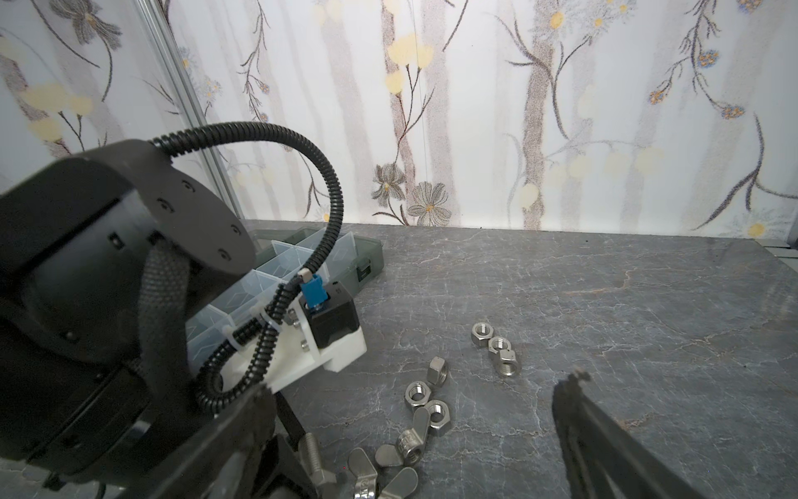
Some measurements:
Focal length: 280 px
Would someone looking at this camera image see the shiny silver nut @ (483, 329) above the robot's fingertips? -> Yes.
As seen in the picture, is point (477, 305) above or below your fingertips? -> Point (477, 305) appears above the fingertips in the picture.
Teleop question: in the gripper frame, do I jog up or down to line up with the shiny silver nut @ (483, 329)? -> You'd move down.
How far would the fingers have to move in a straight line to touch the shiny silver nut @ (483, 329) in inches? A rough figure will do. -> Something like 10 inches.
